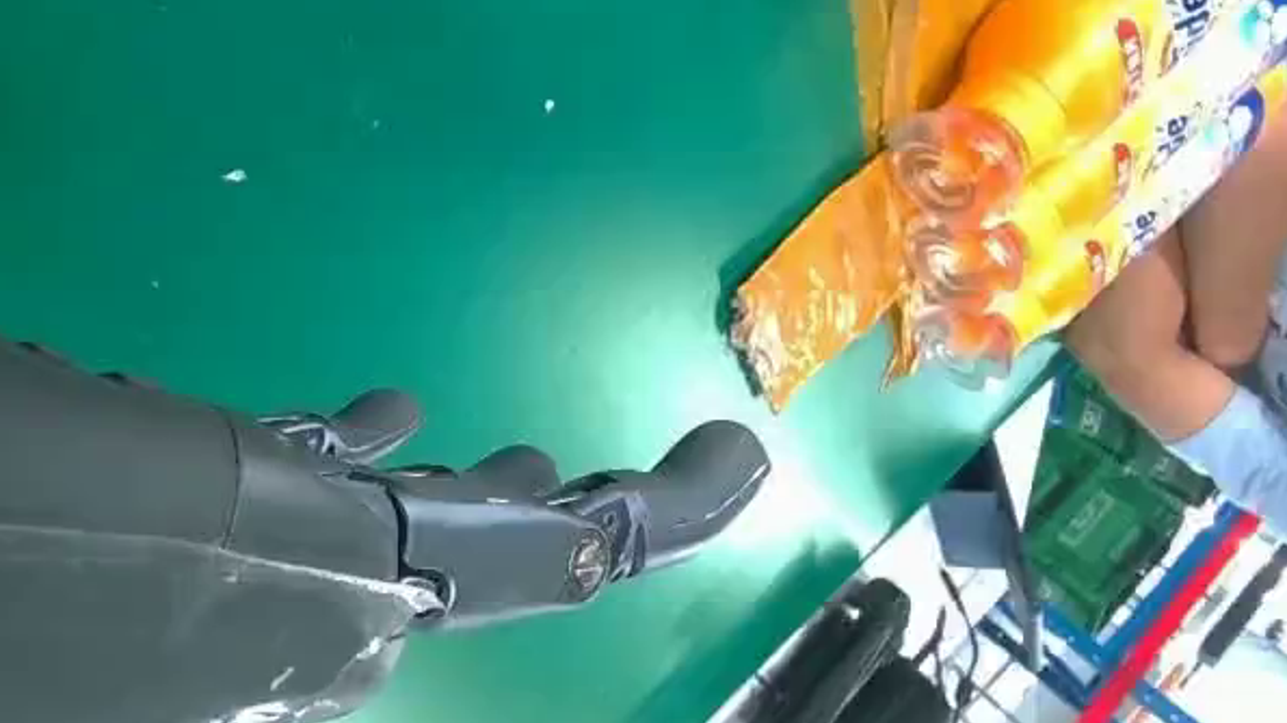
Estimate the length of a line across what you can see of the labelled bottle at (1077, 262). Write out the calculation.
Real span ~ 24.3 cm
Opposite edges: (932, 362), (1253, 142)
Apparent span = sqrt((1253 - 932)**2 + (362 - 142)**2) = 389 px
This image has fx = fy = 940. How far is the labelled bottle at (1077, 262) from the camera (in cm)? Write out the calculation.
Depth = focal length * real span / apparent span = 940 * 24.3 / 389 = 58.7 cm
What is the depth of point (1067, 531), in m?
2.10
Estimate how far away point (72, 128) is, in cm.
23.0
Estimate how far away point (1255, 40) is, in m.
0.49
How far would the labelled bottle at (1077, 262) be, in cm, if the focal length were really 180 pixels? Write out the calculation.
Depth = focal length * real span / apparent span = 180 * 24.3 / 389 = 11.2 cm
